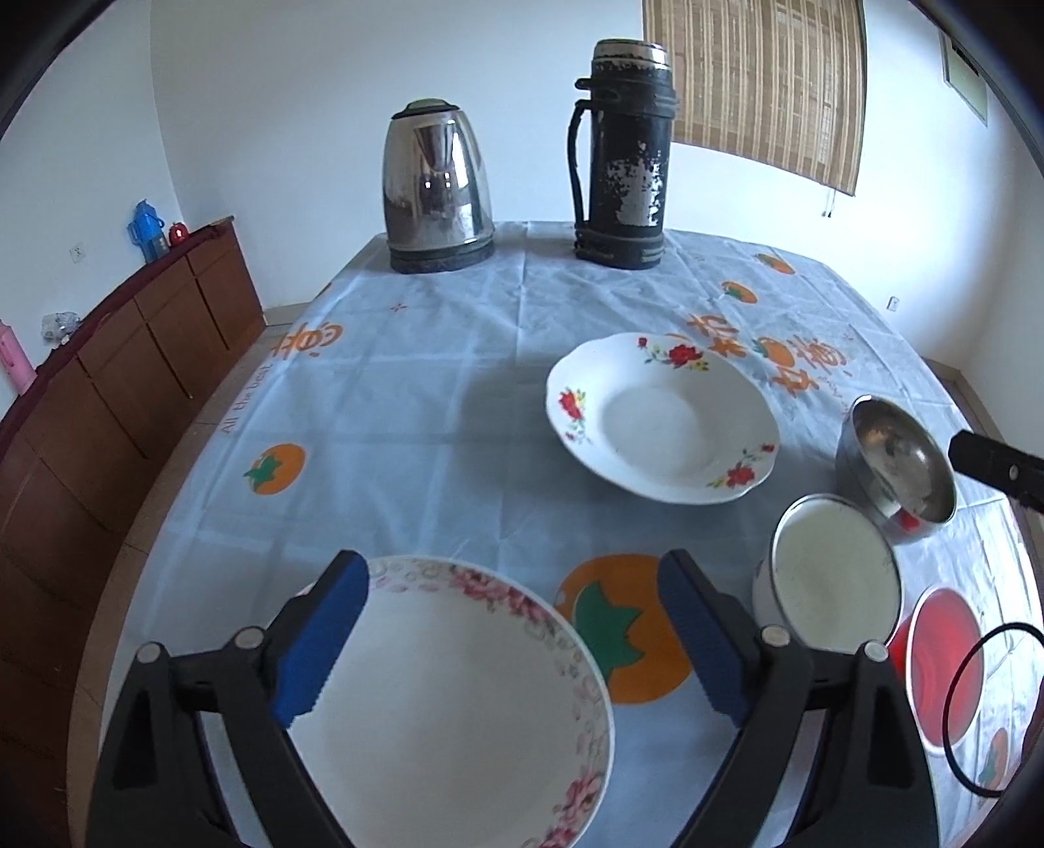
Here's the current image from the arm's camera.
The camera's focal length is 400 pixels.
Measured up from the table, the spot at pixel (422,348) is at 0.0 cm.
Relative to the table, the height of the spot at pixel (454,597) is 2.2 cm.
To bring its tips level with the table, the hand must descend 9.4 cm.
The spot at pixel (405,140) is 18.9 cm above the table.
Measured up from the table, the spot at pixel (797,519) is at 4.0 cm.
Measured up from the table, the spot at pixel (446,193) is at 10.5 cm.
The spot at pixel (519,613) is 2.9 cm above the table.
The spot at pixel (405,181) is 13.1 cm above the table.
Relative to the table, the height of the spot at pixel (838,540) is 2.9 cm.
